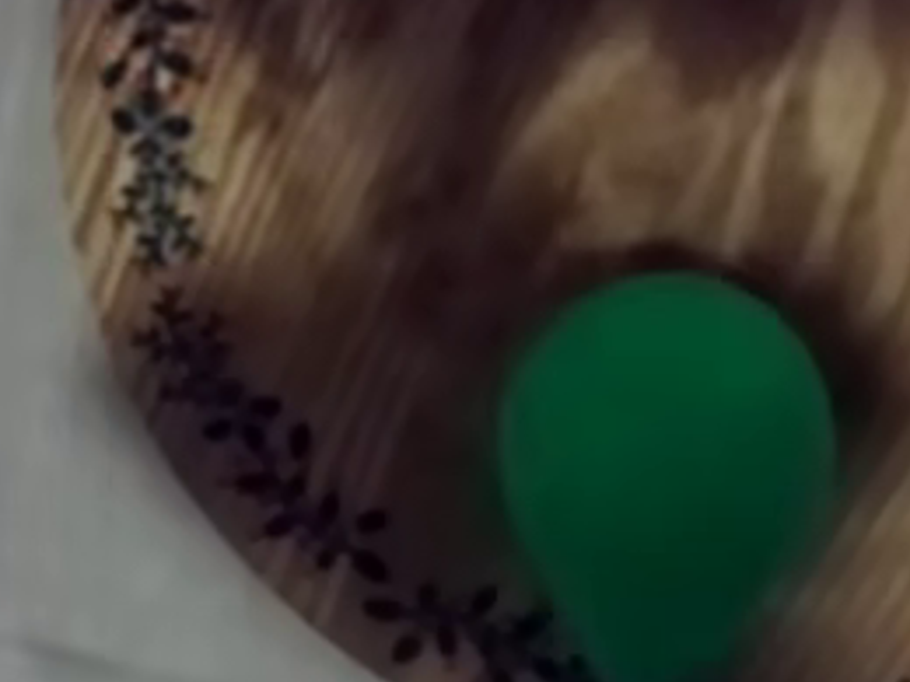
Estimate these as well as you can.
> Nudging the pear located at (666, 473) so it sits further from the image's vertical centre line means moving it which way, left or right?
right
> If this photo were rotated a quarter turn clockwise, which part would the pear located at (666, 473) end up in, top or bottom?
bottom
